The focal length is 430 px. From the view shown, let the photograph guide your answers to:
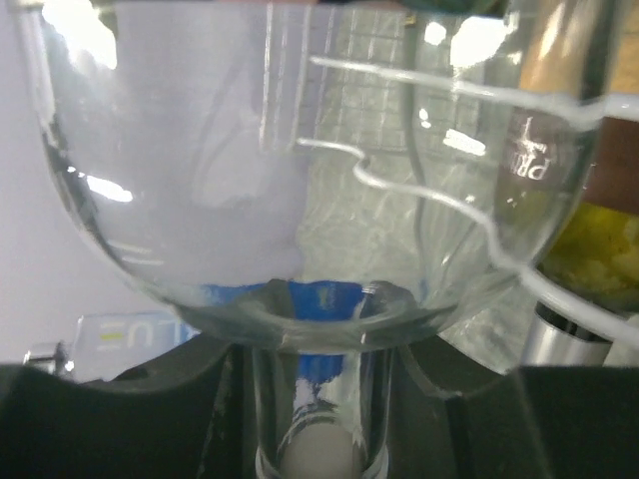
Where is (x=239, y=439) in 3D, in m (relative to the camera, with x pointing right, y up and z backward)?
(-0.017, -0.041, -0.091)

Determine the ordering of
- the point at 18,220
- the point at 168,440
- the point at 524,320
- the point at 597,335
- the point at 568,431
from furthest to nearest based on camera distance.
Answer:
the point at 18,220 > the point at 524,320 > the point at 597,335 > the point at 168,440 > the point at 568,431

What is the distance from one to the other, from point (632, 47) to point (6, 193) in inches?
27.54

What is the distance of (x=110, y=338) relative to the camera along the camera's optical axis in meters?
0.39

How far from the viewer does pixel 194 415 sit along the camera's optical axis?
0.07m

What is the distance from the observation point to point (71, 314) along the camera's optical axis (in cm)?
70.7

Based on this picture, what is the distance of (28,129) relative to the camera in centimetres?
56.8

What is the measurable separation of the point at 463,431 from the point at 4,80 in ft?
2.18

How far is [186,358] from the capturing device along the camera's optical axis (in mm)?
84

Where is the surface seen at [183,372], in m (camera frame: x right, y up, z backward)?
(-0.023, -0.023, -0.075)

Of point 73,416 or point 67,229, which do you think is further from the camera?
point 67,229

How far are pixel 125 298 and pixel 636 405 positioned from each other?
0.77 metres

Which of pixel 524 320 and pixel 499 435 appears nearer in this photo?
pixel 499 435

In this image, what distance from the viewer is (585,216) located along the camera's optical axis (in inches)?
4.91

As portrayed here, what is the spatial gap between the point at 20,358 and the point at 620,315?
0.83 meters

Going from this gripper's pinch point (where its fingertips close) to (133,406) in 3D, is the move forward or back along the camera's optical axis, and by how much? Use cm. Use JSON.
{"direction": "back", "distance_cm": 10.2}

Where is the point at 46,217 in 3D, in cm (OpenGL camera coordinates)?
(-38.1, 3.2, -62.5)

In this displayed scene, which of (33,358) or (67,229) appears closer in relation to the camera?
(33,358)

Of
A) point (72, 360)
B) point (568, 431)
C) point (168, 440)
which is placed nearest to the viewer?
point (568, 431)

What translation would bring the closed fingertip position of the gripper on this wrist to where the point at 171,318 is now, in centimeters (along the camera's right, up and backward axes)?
(-14.1, -5.6, -26.2)

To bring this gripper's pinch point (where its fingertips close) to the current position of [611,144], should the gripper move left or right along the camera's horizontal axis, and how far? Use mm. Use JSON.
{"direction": "right", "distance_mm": 74}

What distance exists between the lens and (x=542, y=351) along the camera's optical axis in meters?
0.16

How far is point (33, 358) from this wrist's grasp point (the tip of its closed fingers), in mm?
351

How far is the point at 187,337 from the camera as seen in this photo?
15.98 inches

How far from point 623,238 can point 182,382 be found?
0.12m

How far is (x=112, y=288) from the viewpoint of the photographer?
27.74 inches
